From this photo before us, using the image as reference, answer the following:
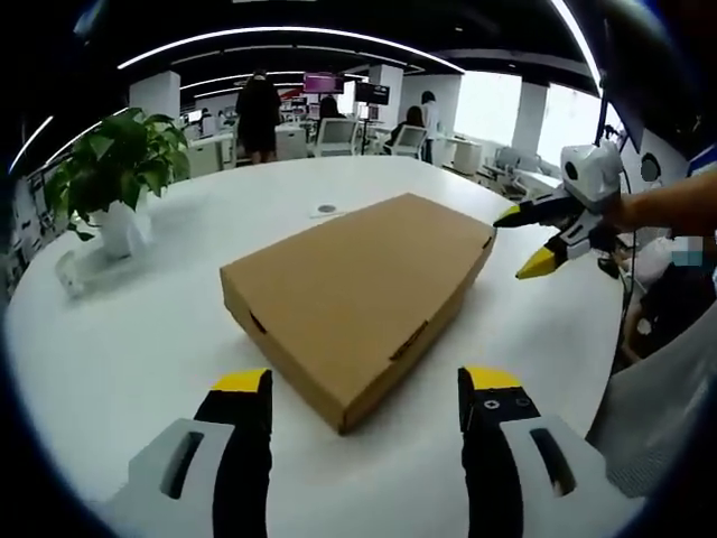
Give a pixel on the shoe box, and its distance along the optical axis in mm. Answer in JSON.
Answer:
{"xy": [359, 291], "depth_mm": 172}

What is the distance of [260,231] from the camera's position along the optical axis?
1.351 feet

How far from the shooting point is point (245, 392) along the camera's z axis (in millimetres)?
76

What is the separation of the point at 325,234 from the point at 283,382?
0.150 meters

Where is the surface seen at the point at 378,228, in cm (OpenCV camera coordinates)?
(1.2, -4.3, 25.4)

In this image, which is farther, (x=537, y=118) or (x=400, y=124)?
(x=537, y=118)

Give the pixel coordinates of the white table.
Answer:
[134, 336]

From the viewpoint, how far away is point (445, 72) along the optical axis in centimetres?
433.7

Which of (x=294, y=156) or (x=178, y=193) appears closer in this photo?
(x=178, y=193)

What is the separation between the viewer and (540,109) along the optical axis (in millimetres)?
2951

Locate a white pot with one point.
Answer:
(124,231)

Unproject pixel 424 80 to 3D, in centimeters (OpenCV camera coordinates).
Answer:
(159.7, -522.1, 495.1)

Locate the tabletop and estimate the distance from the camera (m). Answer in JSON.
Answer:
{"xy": [326, 209], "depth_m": 0.507}

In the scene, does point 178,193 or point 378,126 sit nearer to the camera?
point 178,193

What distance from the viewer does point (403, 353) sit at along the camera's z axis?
140 millimetres

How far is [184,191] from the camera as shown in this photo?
616 millimetres

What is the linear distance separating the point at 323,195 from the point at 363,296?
1.533ft

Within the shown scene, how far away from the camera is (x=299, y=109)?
5.033 metres

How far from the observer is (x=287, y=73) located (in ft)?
15.071

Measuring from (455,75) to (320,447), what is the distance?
682.1 cm

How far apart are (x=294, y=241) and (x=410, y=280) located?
0.372 feet
